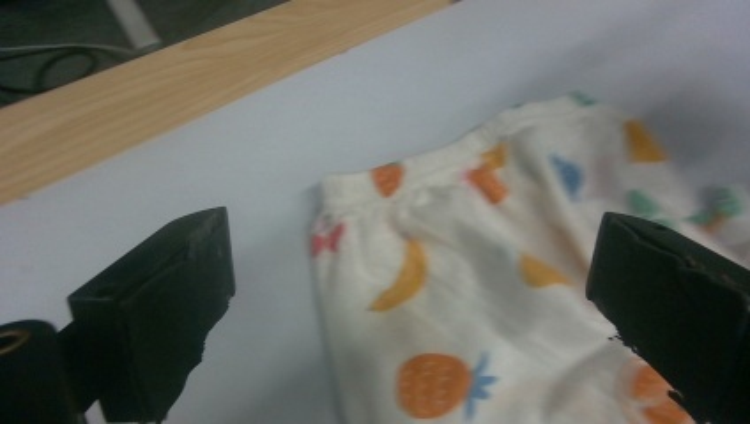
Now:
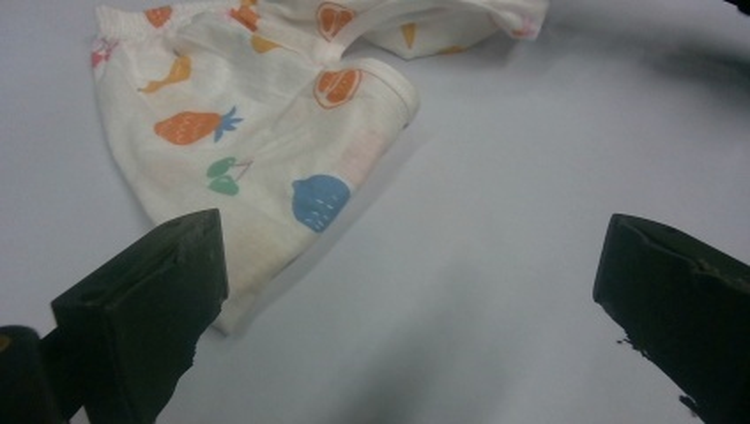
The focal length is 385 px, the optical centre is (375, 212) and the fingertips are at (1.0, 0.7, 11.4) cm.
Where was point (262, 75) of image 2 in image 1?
[526, 314]
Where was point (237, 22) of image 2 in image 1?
[479, 194]
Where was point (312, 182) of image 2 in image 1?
out of view
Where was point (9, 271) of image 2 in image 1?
out of view
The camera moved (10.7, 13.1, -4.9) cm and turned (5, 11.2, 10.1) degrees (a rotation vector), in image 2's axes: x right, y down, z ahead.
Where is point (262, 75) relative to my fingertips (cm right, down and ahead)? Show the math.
In image 1: (526, 314)
Lens distortion: small
Without the rotation = (526, 314) rotated by (-5, -11.2, -10.1) degrees = (465, 323)
Shift in y = 323 - 75 = 248 px
Pixels from centre = 323 - 212 = 111 px
Depth = (focal length × move down - pixels from centre × move ahead) / shift = (385 × 13.1 - 111 × (-4.9)) / 248 = (5043.5 - (-543.9)) / 248 = 5587.4 / 248 = 22.5 cm
Right of the camera = (x - centre x) × depth / focal length = (262 - 375) × 22.5 / 385 = -6.6 cm
Down from the camera = (y - centre y) × depth / focal length = (75 - 212) × 22.5 / 385 = -8.0 cm
Offset = (right, down, depth) - fingertips = (-6.6, -8.0, 22.5) - (1.0, 0.7, 11.4) = (-7.6, -8.7, 11.1) cm
Between the fingers? no
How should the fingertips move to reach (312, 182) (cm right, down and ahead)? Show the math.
In image 1: out of view, so can't triangulate
Estimated depth ≈ 17.5 cm
Right of the camera = (x - centre x) × depth / focal length = (312 - 375) × 17.5 / 385 = -2.9 cm
Down from the camera = (y - centre y) × depth / focal length = (182 - 212) × 17.5 / 385 = -1.4 cm
Offset = (right, down, depth) - fingertips = (-2.9, -1.4, 17.5) - (1.0, 0.7, 11.4) = (-3.9, -2.1, 6.1) cm
Between the fingers? no
